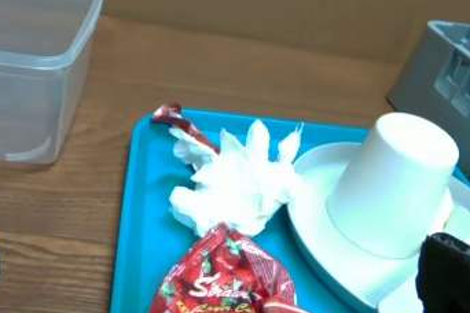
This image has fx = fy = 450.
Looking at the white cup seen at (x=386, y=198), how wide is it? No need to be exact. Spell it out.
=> Seven centimetres.
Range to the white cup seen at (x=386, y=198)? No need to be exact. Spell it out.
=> Thirty centimetres.
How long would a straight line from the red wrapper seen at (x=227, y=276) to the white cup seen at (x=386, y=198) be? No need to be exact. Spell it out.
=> Twelve centimetres.
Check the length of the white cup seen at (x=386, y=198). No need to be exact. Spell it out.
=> Ten centimetres.
